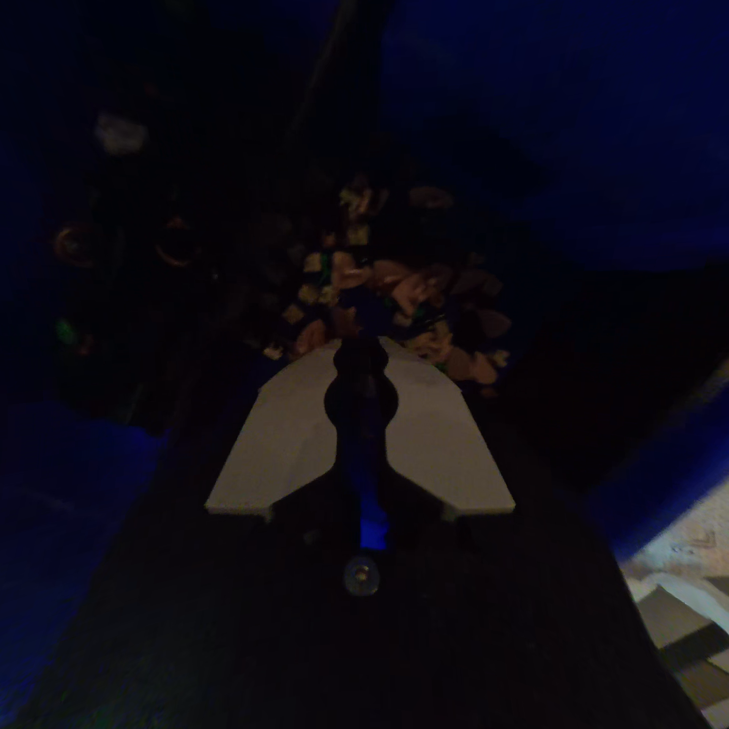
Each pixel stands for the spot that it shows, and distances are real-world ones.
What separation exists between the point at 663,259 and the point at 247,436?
0.449 feet

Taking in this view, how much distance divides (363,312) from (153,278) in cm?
9.4

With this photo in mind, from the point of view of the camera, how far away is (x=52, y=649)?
9.8 cm

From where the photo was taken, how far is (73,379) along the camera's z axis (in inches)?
5.88

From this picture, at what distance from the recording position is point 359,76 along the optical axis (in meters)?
0.08

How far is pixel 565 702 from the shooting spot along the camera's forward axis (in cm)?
3.8

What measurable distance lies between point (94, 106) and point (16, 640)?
7.12 inches

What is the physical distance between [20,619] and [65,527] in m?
0.03

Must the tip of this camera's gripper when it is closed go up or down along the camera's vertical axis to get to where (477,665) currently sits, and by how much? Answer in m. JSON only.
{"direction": "down", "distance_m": 0.050}

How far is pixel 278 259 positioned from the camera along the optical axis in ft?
0.45

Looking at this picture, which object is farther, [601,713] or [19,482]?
[19,482]

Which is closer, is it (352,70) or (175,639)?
(175,639)

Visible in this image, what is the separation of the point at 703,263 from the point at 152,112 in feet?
0.63

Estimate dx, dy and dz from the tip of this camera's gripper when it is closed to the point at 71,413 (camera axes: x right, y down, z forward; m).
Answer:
(-0.146, 0.035, 0.010)

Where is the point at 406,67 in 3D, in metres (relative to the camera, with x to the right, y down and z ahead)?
(0.011, -0.077, 0.079)

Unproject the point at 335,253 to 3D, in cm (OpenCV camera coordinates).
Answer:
(-1.3, -4.9, 13.5)

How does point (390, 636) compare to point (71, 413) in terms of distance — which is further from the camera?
point (71, 413)

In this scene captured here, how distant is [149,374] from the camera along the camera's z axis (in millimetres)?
152

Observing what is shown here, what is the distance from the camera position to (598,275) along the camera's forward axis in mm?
131

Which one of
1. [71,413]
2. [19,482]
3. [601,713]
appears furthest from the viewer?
[71,413]

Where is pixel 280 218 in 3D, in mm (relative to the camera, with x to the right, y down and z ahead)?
(-35, -61, 129)

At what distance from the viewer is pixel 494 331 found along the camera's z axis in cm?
14.4

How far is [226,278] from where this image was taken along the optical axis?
138 mm

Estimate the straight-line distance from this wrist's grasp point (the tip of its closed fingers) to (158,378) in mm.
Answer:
103

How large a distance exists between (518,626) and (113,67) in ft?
0.63

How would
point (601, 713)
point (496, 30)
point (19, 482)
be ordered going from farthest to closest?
point (19, 482) > point (496, 30) > point (601, 713)

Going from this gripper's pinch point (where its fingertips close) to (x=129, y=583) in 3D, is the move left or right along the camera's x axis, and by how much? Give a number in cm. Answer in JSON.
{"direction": "left", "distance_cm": 3.9}
